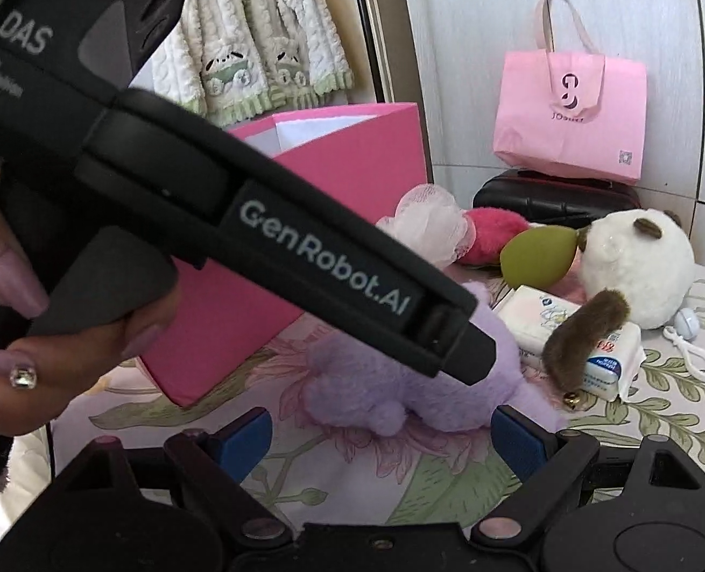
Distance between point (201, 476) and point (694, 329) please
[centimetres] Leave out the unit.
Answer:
25.3
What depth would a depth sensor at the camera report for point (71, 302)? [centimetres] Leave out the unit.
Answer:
7.9
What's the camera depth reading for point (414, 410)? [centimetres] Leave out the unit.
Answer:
17.1
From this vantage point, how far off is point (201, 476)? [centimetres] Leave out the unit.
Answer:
7.0
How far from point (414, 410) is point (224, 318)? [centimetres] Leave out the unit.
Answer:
12.3
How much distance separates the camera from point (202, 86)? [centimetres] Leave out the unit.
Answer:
88.6
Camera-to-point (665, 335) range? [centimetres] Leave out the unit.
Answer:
18.3
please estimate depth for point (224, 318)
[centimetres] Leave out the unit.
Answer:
22.7
